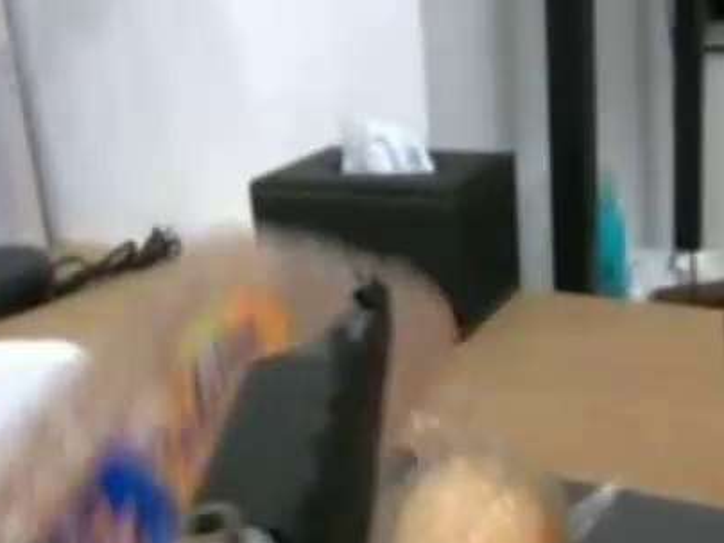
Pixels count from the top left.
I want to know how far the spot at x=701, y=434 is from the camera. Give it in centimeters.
It's 52.7 cm away.
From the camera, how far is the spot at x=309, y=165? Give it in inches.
It's about 31.5 in away.
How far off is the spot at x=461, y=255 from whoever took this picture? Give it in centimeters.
It's roughly 68.3 cm from the lens.
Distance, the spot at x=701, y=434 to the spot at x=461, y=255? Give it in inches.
Looks like 8.8 in.
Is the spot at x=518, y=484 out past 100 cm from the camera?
no
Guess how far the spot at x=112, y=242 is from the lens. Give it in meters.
I'd estimate 1.072 m.
